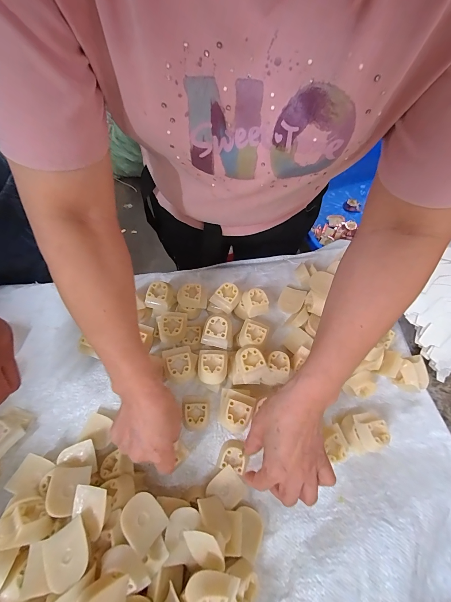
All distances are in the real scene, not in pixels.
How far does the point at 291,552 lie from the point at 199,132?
46.6 cm

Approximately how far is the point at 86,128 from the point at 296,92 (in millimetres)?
154

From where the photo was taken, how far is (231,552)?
29.5cm

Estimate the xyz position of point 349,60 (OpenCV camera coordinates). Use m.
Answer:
(0.076, -0.149, 0.167)

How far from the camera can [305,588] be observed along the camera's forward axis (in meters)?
0.308

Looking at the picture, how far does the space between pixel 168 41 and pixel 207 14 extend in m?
0.028

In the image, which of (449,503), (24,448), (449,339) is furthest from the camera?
(449,339)

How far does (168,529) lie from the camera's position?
11.29 inches

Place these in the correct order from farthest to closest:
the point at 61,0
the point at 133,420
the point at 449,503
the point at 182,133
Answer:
the point at 449,503 → the point at 133,420 → the point at 182,133 → the point at 61,0

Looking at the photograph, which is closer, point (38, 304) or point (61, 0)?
point (61, 0)

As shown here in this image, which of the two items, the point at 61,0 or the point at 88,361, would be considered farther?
the point at 88,361

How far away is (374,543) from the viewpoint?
314 millimetres

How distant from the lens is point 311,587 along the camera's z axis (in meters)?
0.307

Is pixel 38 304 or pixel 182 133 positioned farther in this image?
pixel 38 304

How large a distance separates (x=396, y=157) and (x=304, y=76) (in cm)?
9.4

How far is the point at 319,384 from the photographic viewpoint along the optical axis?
0.255 metres

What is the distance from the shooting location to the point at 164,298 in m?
0.405

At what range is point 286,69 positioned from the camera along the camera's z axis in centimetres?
18.5

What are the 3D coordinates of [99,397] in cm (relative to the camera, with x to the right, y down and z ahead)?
(-18.3, 14.1, 39.2)

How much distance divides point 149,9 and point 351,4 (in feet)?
0.376

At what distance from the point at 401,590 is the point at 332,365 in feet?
0.912

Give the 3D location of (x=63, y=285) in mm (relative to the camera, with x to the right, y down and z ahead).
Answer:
(-148, -15, 246)

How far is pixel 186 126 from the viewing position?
20.8 cm
